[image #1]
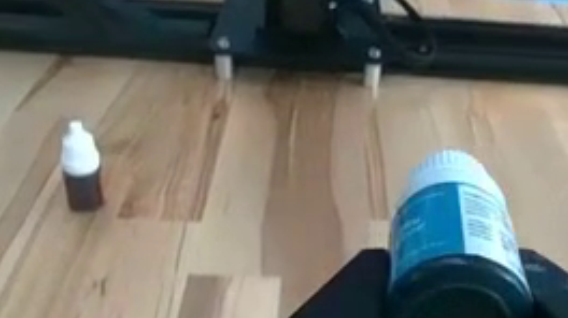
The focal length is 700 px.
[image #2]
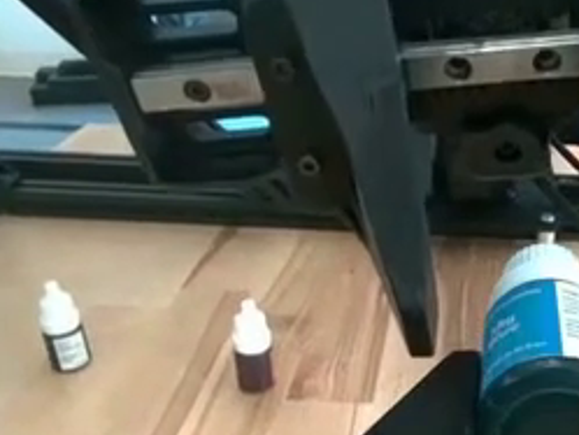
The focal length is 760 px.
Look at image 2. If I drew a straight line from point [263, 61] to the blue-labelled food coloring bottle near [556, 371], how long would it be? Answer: The distance is about 4 inches.
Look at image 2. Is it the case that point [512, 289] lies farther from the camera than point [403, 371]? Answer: Nope.
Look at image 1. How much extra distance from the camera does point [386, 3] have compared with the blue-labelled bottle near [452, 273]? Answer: My estimate is 19 inches.
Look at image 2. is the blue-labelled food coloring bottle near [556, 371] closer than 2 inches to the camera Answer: Nope.
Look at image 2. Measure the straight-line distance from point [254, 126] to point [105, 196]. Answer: Estimated: 15 inches.
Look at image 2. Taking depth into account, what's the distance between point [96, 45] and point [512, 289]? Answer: 5 inches
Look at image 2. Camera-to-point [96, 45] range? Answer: Roughly 7 inches.
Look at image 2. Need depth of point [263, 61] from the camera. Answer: The depth is 6 inches.
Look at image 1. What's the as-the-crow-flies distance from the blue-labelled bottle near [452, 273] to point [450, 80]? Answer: Close to 17 inches.
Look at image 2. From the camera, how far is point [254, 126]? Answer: About 8 inches.
